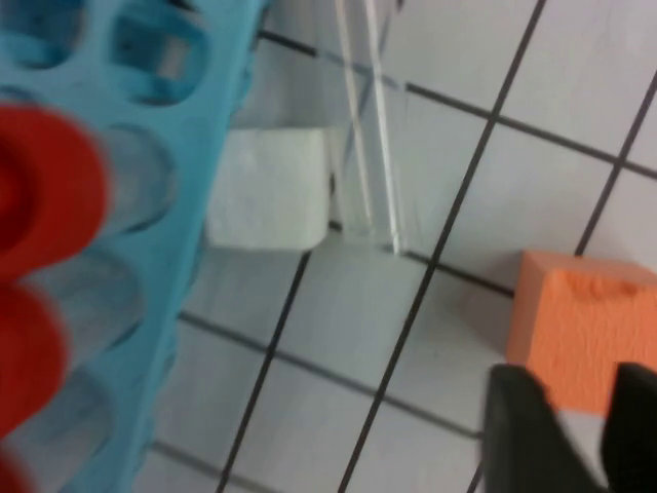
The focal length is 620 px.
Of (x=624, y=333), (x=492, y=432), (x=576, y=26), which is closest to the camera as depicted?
(x=492, y=432)

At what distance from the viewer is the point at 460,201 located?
0.739ft

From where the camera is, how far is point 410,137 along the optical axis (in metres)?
0.23

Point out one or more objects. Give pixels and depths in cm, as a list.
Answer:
- white cube (268, 201): 20.3 cm

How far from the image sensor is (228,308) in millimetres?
242

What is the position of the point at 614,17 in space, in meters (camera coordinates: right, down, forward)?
(0.096, -0.079, 0.213)

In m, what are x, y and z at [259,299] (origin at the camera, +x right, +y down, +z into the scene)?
(-0.028, 0.018, 0.240)

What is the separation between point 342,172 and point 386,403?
8.9cm

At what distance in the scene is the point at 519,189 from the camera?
0.22m

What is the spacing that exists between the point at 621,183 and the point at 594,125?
0.02 metres

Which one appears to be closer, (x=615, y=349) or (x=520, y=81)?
(x=615, y=349)

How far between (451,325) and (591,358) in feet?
0.18

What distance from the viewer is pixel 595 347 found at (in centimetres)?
18.3

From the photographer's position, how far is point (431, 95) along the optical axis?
22.3cm

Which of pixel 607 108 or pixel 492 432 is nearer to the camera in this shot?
pixel 492 432

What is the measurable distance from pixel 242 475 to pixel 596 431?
0.440ft

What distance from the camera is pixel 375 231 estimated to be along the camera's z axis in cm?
23.1

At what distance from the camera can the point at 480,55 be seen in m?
0.22
